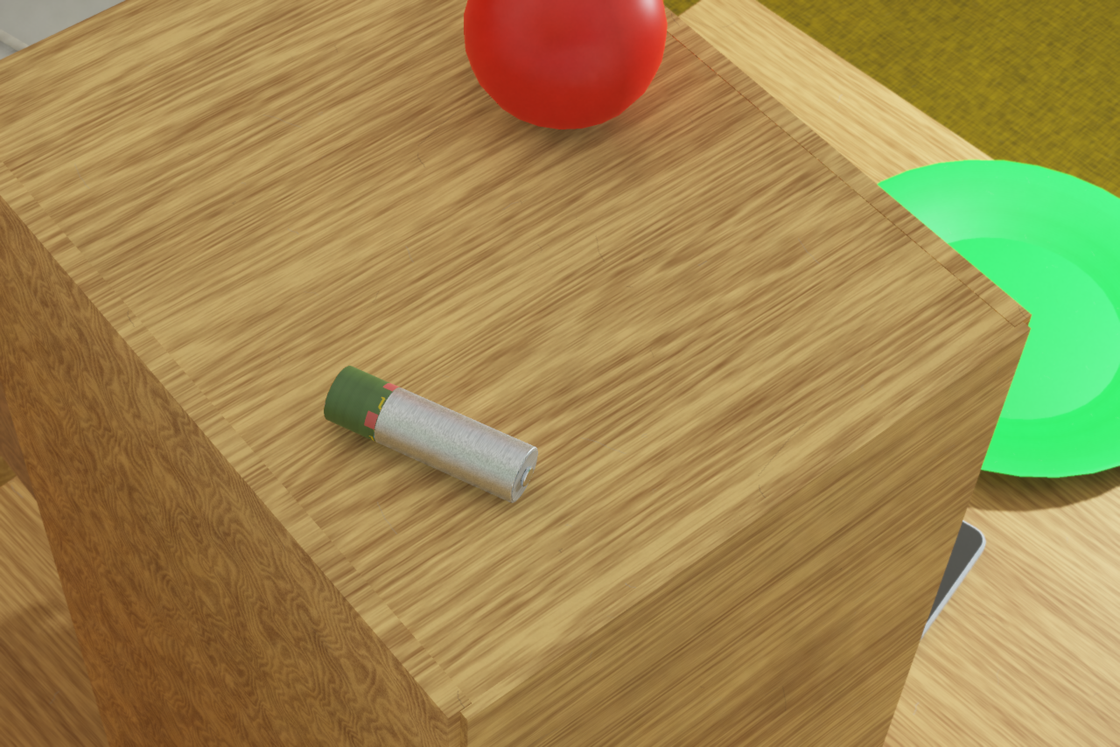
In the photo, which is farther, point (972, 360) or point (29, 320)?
point (29, 320)

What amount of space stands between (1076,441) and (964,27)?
4.242ft

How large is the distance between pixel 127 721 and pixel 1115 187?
61.66 inches

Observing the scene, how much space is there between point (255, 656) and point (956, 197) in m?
0.758

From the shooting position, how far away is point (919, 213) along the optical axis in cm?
134.1

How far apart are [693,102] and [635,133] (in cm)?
2.6

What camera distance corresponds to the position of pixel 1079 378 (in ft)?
4.175

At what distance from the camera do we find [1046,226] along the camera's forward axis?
1.343 meters

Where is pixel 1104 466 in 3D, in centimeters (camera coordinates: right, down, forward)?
(32.3, 5.5, 121.2)

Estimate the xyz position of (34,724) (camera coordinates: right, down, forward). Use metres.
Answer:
(-0.284, 0.190, 1.106)

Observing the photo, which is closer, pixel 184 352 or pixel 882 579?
pixel 184 352

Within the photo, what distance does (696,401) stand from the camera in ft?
2.116

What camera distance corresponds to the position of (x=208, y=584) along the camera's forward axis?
72.6cm

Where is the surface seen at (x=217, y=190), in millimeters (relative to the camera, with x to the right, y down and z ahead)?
(-116, -62, 691)

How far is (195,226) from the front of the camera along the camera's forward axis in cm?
68.1

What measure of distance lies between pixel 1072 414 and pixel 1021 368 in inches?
1.73

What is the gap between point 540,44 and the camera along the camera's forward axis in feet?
2.190

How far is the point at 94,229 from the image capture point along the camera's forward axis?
679 millimetres

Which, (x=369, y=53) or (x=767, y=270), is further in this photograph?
(x=369, y=53)

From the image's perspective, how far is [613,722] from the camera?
2.148 ft

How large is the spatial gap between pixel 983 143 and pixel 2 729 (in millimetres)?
1514
